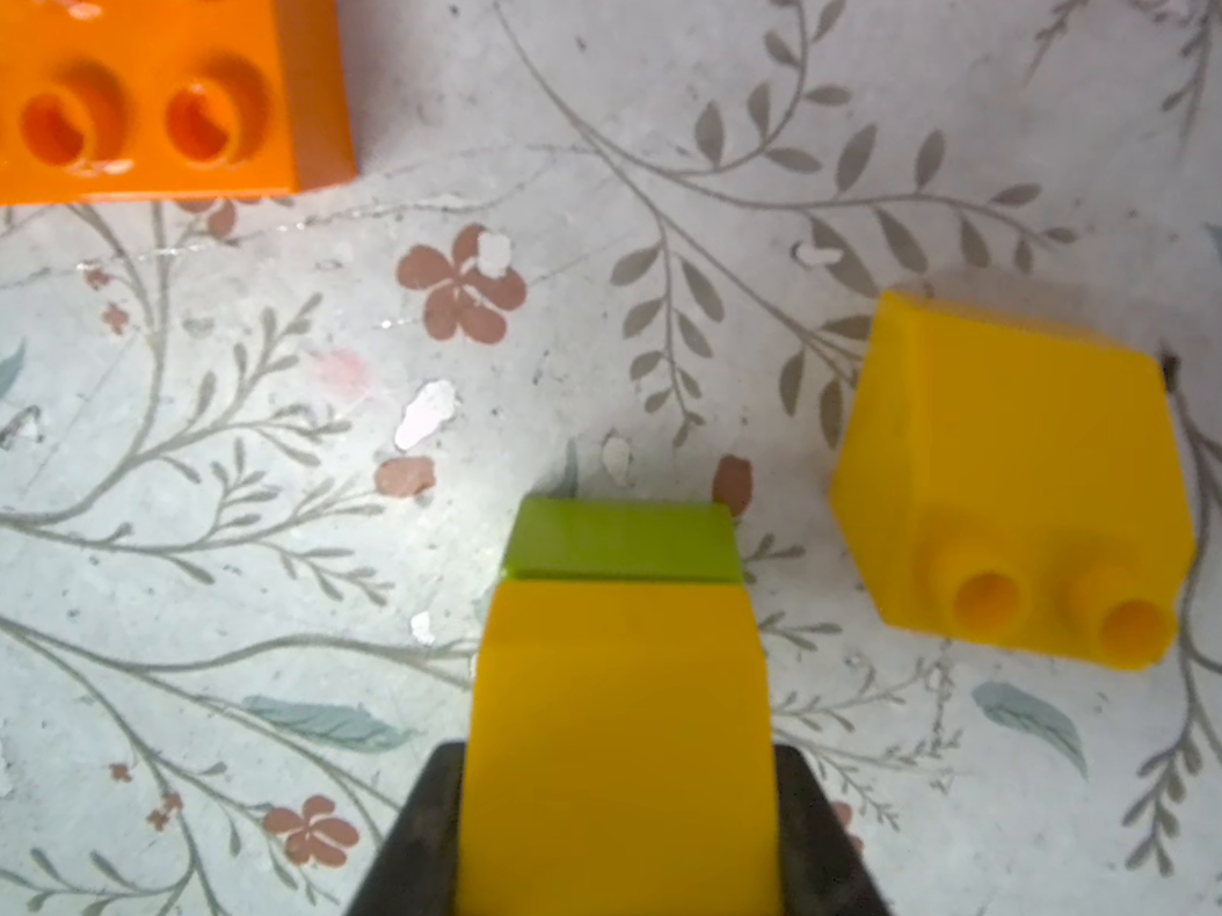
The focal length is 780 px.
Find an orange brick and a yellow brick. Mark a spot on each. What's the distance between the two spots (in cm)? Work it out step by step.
Orange brick: at (80, 38), depth ≈ 8.5 cm
Yellow brick: at (1009, 498), depth ≈ 8.5 cm
Difference in the image plane ≈ 11.2 cm
Depth difference = 8.5 - 8.5 = 0.0 cm
Distance = √(difference in the image plane² + depth difference²) = √(11.2² + 0.0²) = 11.2 cm
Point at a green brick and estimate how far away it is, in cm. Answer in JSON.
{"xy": [622, 542], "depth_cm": 10.4}
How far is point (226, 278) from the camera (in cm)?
11.1
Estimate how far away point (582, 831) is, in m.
0.077
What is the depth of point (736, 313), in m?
0.110
